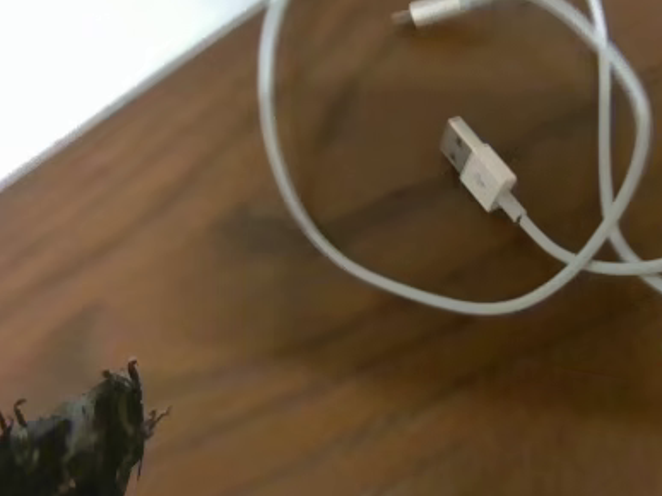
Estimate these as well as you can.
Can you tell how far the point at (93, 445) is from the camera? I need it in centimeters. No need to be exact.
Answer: approximately 9 cm
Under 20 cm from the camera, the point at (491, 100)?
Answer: yes
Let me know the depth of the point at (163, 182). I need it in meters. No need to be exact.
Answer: approximately 0.20 m
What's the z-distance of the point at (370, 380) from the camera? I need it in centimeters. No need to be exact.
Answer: approximately 16 cm
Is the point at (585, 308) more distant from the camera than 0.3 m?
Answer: no
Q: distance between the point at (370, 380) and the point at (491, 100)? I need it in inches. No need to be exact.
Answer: approximately 4 in
